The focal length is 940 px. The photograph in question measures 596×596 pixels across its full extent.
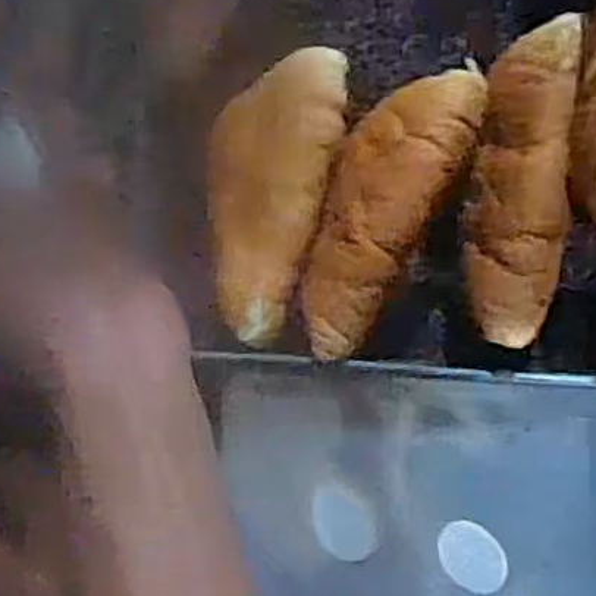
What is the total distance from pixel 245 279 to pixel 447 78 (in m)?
0.135

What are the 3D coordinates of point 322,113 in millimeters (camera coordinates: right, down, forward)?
(12, -89, 462)

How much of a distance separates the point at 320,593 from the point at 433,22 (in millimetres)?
312

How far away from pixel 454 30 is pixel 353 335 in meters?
0.177

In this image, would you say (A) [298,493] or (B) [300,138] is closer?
(B) [300,138]

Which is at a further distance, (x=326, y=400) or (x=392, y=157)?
(x=326, y=400)

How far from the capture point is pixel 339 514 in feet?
1.611

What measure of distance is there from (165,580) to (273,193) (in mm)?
219

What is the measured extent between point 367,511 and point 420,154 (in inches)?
7.45

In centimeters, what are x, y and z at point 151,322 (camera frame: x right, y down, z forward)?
(-5.3, 0.9, 33.8)

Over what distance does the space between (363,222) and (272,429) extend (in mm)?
138

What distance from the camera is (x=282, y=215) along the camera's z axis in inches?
18.31

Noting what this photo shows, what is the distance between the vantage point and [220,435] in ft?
1.684

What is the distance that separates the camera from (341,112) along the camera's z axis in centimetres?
46.6

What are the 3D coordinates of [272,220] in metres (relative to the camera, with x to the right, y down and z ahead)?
(-0.013, -0.038, 0.467)

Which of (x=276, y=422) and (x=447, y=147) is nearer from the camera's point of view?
(x=447, y=147)

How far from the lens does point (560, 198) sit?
16.91 inches

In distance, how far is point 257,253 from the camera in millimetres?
470

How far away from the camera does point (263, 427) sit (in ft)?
1.698

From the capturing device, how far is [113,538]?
31.0 centimetres

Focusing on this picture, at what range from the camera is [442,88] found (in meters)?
0.439
